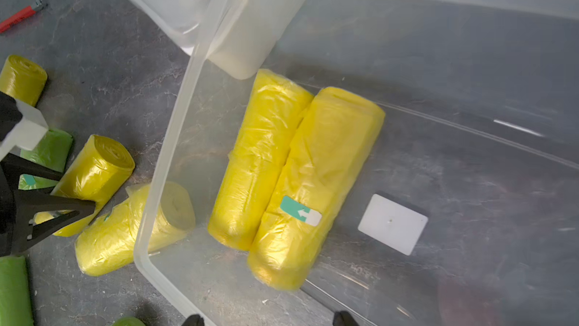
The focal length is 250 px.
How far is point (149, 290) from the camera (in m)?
0.30
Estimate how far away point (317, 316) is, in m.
0.22
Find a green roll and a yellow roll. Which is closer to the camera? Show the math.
Green roll: at (6, 293), depth ≈ 37.6 cm
Yellow roll: at (278, 104), depth ≈ 18.5 cm
Depths: 18.5 < 37.6
Answer: yellow roll
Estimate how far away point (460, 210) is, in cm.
17.8
